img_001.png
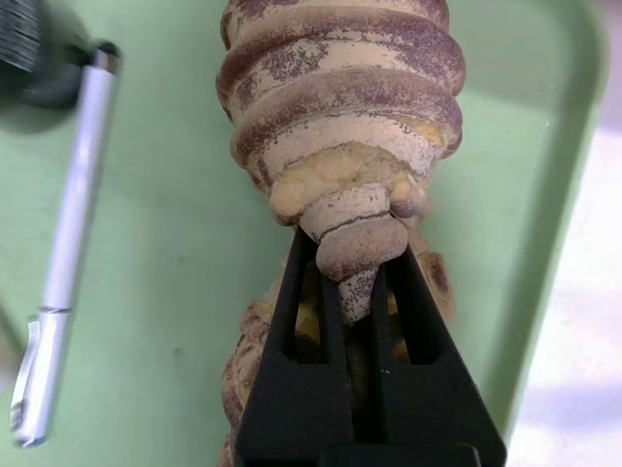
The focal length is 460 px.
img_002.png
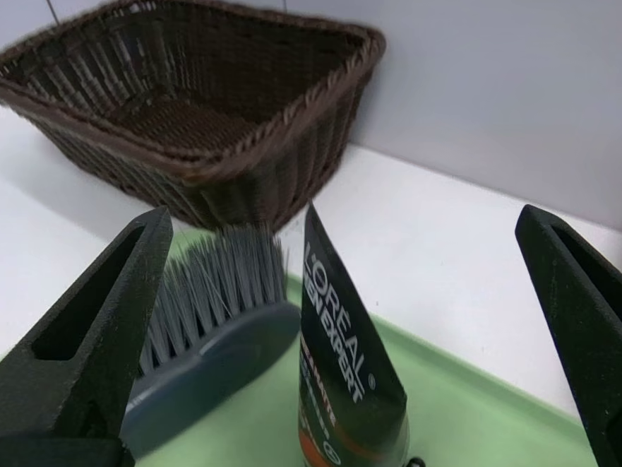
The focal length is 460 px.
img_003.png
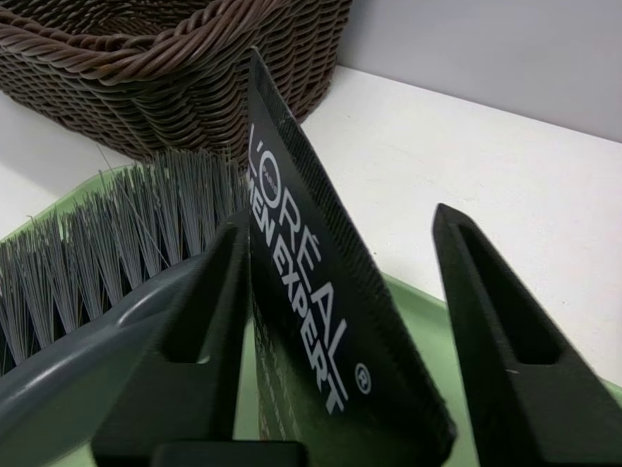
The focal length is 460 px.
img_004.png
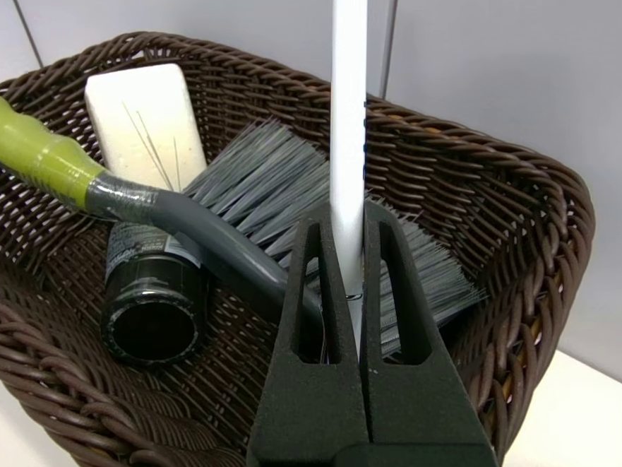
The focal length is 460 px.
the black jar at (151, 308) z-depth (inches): 9
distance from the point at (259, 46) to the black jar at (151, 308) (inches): 8
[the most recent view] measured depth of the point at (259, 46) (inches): 12
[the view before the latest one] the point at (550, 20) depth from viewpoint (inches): 11
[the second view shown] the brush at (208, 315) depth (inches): 9
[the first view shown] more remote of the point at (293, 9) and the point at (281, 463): point at (293, 9)
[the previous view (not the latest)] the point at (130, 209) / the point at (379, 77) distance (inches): 10
